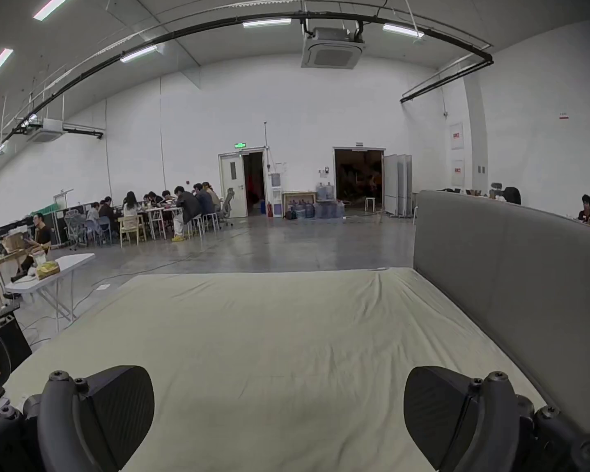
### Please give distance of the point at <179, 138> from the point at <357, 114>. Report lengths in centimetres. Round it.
That's roughly 557 centimetres.

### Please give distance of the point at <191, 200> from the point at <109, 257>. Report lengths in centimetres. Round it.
That's roughly 215 centimetres.

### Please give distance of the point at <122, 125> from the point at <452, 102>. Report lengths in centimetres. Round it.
That's roughly 1113 centimetres.

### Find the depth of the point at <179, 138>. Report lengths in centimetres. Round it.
I'd estimate 645 centimetres.

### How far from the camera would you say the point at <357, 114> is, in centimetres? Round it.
The camera is 646 centimetres from the point at <357, 114>.

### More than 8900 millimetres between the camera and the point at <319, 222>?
nope

